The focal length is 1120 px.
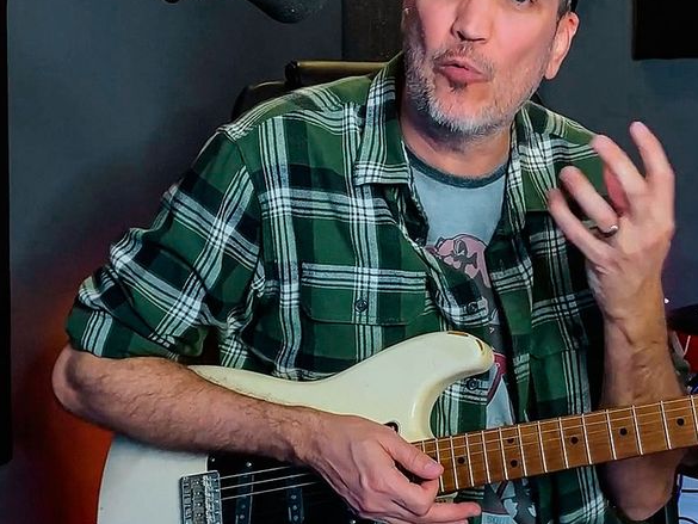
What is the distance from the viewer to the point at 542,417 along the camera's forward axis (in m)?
1.46

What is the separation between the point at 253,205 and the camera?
4.77ft

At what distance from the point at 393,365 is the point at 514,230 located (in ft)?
0.93

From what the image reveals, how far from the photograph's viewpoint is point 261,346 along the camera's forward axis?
4.95 feet

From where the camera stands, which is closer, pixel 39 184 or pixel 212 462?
pixel 212 462

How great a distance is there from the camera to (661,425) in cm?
129

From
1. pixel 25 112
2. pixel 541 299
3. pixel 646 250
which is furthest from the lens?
pixel 25 112

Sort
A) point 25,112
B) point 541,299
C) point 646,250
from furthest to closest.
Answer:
point 25,112
point 541,299
point 646,250

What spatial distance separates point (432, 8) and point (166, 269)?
19.1 inches

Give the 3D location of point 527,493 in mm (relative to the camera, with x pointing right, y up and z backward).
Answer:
(230, -298, -1432)

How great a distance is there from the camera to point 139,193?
2397mm

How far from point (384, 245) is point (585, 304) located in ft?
0.95

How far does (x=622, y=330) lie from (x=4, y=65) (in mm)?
1187

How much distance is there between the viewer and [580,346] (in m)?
1.51

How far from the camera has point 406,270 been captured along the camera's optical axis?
4.83 ft

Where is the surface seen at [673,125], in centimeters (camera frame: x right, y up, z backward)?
(91, 38, -307)

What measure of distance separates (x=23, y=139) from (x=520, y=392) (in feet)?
3.54

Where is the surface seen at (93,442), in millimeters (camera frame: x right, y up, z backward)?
(-514, -365, -2344)

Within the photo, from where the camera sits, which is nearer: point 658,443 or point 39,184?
point 658,443

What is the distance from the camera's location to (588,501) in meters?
1.43

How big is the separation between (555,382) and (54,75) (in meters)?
1.16

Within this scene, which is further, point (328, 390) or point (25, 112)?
point (25, 112)

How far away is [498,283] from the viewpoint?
4.88 feet
